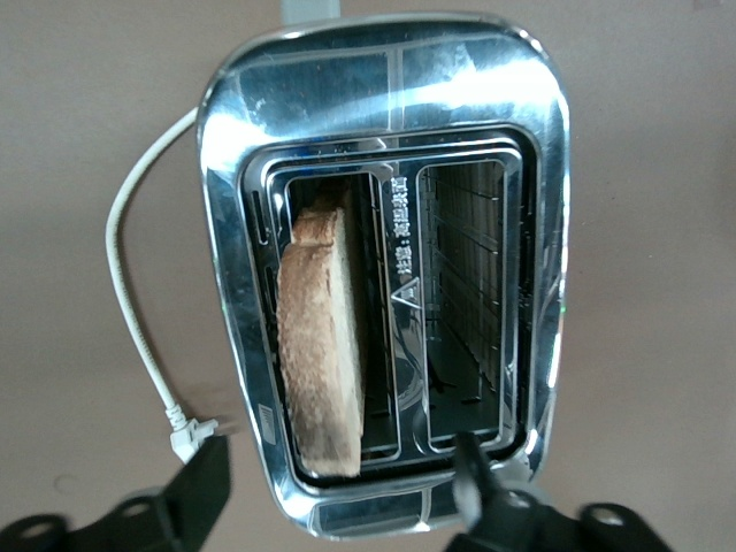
<question>If a pointer moved straight across the picture from left to right, would it pass the toaster at pixel 435,112 before the slice at pixel 320,324?</question>
<answer>no</answer>
<question>After a quarter turn counterclockwise, is the toaster at pixel 435,112 above or below the slice at pixel 320,324?</question>
<answer>above</answer>
